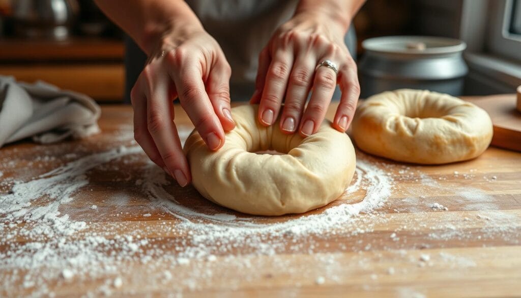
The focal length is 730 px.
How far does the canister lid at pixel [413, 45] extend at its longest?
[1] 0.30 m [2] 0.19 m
2

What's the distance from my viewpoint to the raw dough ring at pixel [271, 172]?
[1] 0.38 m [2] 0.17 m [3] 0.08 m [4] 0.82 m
4

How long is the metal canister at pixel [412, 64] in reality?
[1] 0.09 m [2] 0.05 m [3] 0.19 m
3

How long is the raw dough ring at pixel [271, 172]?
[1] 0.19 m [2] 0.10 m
1

